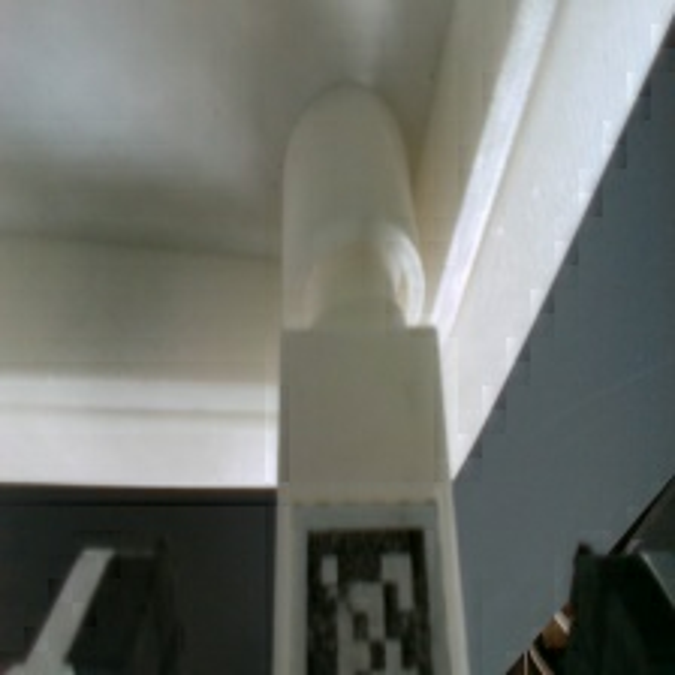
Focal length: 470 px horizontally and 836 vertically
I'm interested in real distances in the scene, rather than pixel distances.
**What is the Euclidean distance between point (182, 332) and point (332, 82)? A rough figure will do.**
5 cm.

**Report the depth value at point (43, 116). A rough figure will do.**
11 cm.

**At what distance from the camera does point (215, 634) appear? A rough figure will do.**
27 cm.

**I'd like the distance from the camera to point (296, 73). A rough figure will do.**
11 cm.

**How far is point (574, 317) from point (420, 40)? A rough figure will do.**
9 cm.

